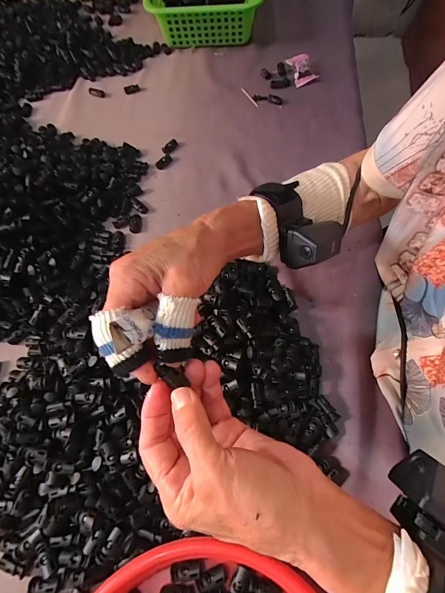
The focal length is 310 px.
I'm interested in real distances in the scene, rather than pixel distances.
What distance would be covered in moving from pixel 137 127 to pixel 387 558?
0.633 m

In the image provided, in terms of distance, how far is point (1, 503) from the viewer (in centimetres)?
31.3

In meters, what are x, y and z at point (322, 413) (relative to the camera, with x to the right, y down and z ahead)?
(0.106, 0.122, 0.329)

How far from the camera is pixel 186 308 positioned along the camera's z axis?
0.662 feet

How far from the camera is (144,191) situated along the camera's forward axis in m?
0.471

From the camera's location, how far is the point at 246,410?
0.308 metres

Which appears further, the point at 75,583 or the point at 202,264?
the point at 75,583

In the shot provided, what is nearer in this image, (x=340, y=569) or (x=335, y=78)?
(x=340, y=569)

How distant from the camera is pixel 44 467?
0.993ft

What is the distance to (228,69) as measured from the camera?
0.582m

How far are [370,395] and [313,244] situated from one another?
194 millimetres

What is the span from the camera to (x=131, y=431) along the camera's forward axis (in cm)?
30.1

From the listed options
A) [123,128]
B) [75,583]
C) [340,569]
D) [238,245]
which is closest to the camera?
[340,569]

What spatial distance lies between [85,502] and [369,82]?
1794 mm

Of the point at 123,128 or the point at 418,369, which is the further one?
the point at 123,128

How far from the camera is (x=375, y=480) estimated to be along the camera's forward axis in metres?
0.308

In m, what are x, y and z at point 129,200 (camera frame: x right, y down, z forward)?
(-0.137, -0.145, 0.461)

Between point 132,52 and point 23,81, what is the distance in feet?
0.690

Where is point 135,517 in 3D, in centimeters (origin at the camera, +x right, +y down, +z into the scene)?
(-7.8, 20.0, 29.5)

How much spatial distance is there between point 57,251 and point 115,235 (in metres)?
0.076

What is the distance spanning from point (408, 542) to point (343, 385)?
0.174 meters

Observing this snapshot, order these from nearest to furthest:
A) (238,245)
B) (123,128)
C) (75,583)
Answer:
(238,245) → (75,583) → (123,128)

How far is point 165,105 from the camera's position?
0.557 meters
